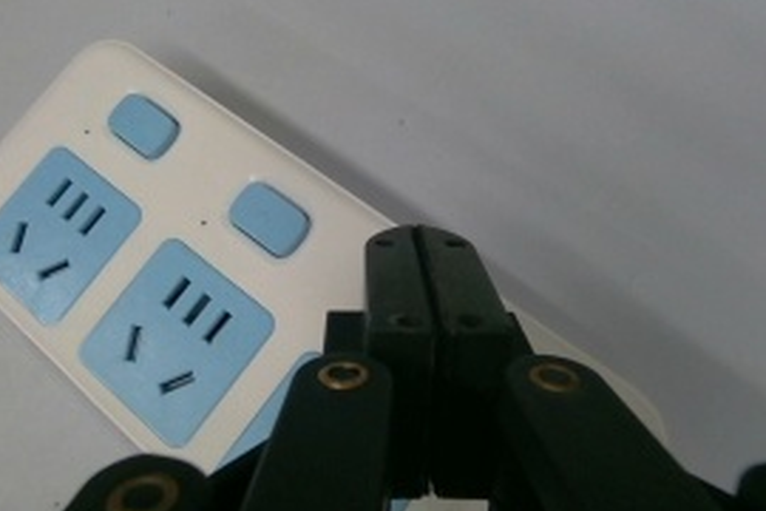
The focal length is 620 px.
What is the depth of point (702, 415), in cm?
13.5
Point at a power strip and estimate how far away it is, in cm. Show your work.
Pixel: (157, 239)
Opposite edges: (66, 373), (251, 129)
Apparent span = √((251 − 66)² + (373 − 129)²) = 306 px
Physical span ≈ 6.8 cm
Distance from the camera = focal length × physical span / apparent span = 620 × 6.8 / 306 = 13.8 cm
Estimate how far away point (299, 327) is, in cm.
12.8
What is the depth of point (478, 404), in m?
0.075
